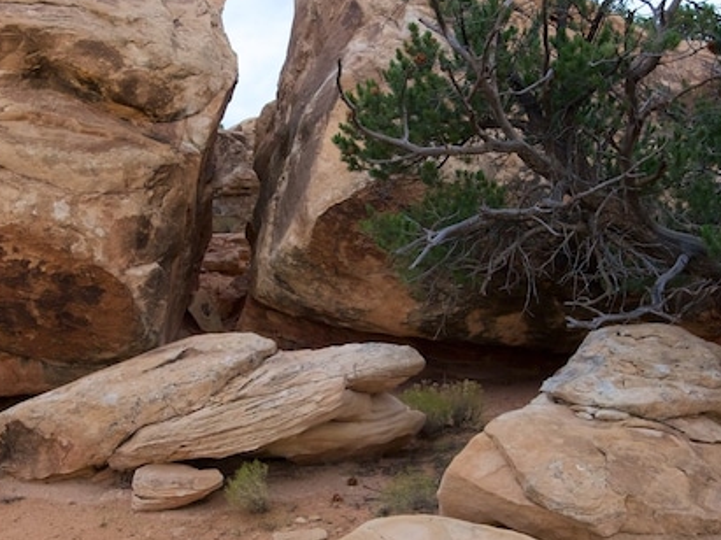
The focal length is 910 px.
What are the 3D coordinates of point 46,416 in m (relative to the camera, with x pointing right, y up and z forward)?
(-2.37, -1.10, 6.79)

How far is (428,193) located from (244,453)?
7.67 ft

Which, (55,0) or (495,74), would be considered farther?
(55,0)

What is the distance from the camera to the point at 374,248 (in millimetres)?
8357

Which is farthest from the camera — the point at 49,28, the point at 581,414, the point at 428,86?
the point at 49,28

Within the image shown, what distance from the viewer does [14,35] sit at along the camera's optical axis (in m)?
8.05

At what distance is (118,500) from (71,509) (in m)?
0.32

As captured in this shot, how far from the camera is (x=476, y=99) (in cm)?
599

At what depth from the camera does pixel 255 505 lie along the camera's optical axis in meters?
5.99

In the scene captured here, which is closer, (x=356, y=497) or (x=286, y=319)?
(x=356, y=497)

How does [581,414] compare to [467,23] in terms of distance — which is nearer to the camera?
[581,414]

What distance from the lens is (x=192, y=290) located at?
9.99 metres

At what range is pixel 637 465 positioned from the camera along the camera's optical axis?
4651 mm

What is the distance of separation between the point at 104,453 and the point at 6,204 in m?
2.50

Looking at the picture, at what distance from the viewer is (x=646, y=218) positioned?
234 inches

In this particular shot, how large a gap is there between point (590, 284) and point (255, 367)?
2.86 metres

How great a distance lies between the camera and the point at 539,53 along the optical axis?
5944mm

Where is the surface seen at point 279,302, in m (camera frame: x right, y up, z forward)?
(-0.81, -0.31, 8.97)

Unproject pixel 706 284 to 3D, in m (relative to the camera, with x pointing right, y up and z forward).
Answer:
(2.26, -0.09, 6.21)

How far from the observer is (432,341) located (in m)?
9.31

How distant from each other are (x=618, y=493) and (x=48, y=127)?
5.92 meters

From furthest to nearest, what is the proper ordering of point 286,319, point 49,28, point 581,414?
1. point 286,319
2. point 49,28
3. point 581,414

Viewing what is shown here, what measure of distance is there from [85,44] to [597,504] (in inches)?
243
